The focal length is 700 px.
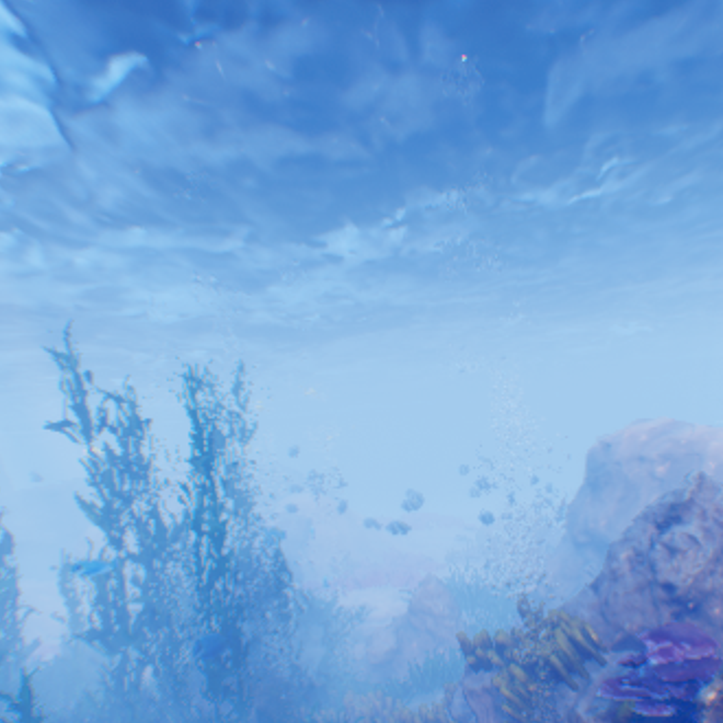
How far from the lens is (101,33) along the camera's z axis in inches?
491

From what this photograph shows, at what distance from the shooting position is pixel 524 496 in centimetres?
6685

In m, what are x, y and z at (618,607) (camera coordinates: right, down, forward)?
(3.59, 3.43, 8.99)

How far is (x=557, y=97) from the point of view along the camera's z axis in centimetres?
1519

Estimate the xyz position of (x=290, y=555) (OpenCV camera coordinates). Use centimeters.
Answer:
(-296, 873, 3101)

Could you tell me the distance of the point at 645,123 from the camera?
54.6 feet

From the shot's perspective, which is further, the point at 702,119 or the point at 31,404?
the point at 31,404

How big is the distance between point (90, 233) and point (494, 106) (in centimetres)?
1195

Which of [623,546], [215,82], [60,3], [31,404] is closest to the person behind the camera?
[623,546]

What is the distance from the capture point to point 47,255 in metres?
22.9

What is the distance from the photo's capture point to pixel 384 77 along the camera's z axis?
1411 cm

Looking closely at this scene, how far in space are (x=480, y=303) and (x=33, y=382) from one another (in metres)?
28.3

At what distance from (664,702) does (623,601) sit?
2872 millimetres

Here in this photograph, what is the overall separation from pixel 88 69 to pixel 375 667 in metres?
14.7

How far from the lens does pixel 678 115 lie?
16.3 meters

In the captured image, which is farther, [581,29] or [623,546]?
[581,29]

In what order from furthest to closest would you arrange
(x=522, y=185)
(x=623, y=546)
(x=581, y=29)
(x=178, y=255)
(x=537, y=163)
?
(x=178, y=255) → (x=522, y=185) → (x=537, y=163) → (x=581, y=29) → (x=623, y=546)

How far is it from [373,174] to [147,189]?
5.48m

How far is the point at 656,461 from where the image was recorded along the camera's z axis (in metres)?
17.6

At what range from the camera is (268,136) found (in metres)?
16.2

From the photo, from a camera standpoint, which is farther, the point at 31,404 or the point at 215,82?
the point at 31,404

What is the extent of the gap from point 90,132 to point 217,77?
3.35m

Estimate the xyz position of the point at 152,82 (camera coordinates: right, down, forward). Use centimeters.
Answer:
(-356, -485, 1390)
